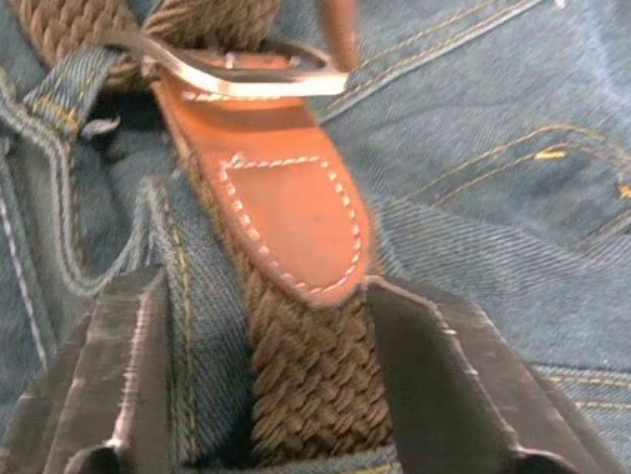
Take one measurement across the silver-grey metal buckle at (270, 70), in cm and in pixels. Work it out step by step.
Physical size ≈ 4.4 cm
Endpoints: (141, 62), (346, 76)
Size in the image = √((346 - 141)² + (76 - 62)²) = 205 px
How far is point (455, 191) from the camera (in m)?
0.167
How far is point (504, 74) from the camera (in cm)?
18.9
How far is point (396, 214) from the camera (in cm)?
13.3
